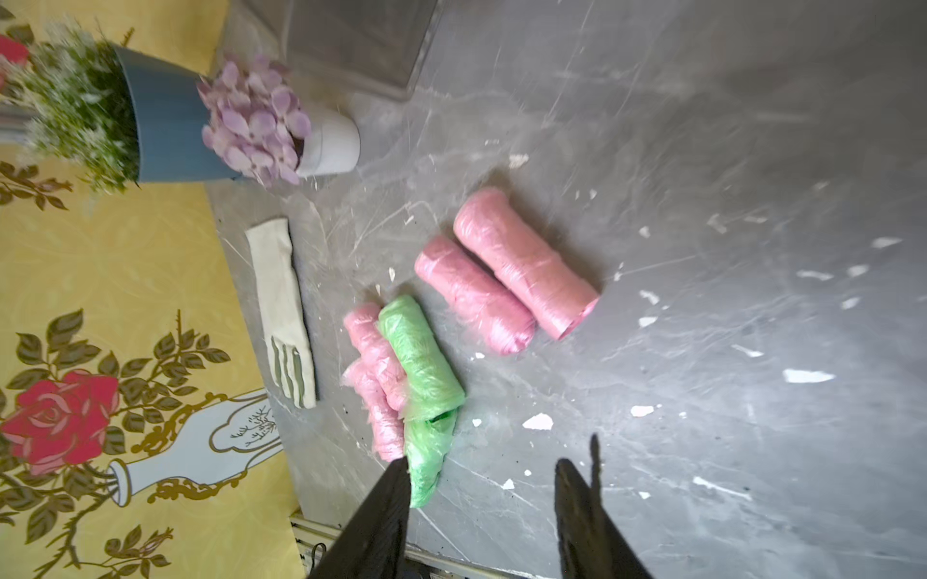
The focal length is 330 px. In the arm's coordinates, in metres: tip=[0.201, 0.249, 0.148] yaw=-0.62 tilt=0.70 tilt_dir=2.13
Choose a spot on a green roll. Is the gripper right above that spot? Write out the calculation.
Green roll: pixel (429, 446)
Where the gripper would land: (617, 338)
Error right in the picture ≈ -0.127 m
Error up in the picture ≈ -0.105 m
Picture right, in the arm's axes = (cos(yaw), sin(yaw)) = (cos(-0.62), sin(-0.62)) = (0.814, -0.581)
Picture up, in the arm's axes = (-sin(yaw), cos(yaw)) = (0.581, 0.814)
Move = error right · picture right + error up · picture up = -0.127 · (0.814, -0.581) + (-0.105) · (0.581, 0.814) = (-0.164, -0.012) m
New position = tip + move = (0.201, 0.249) + (-0.164, -0.012) = (0.037, 0.237) m
Length of the move = √((-0.164)² + (-0.012)²) = 0.164 m
Lined up (within 0.02 m)? 0.164 ≥ 0.02, so no
